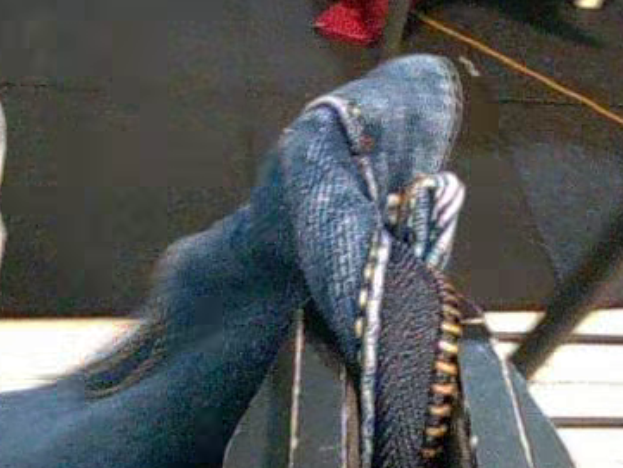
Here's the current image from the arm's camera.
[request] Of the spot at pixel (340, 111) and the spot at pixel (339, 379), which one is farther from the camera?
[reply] the spot at pixel (340, 111)
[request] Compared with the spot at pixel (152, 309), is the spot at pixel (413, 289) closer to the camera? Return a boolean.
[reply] true
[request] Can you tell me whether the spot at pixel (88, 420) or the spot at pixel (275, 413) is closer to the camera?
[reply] The spot at pixel (275, 413) is nearer the lens.
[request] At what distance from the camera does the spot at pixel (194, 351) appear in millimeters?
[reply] That's 114 mm.
